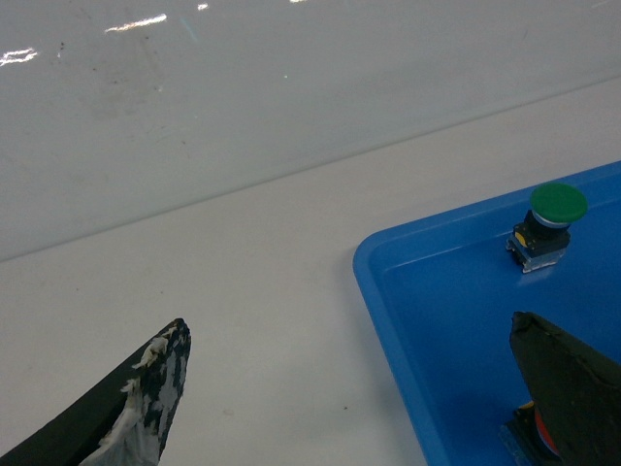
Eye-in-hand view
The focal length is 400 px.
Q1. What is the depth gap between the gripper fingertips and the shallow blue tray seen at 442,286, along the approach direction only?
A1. 19.9cm ahead.

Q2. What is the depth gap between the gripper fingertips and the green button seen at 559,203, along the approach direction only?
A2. 18.8cm ahead.

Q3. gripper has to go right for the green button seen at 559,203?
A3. yes

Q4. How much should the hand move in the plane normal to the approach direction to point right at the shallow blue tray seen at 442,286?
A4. Move the gripper 9.8cm to the right and 13.4cm down.

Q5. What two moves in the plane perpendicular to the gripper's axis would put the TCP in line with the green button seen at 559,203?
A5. The in-plane displacement from the gripper axis to the green button seen at 559,203 amounts to 16.7cm to the right and 5.0cm down.

